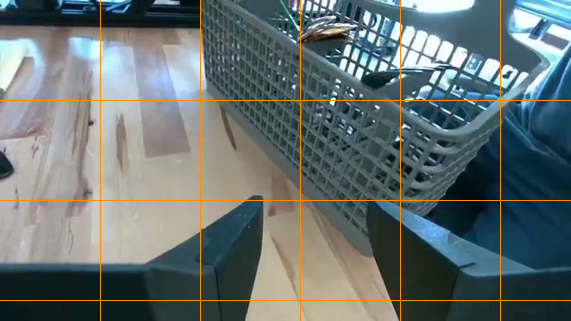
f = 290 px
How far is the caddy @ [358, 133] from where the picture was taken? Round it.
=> Around 21 cm.
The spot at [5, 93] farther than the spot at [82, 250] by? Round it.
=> Around 12 cm.
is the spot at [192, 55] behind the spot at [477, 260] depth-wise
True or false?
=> True.
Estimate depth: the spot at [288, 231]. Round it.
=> Around 25 cm.
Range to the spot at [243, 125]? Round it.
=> Around 34 cm.
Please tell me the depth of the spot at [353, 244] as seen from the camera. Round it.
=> Around 25 cm.
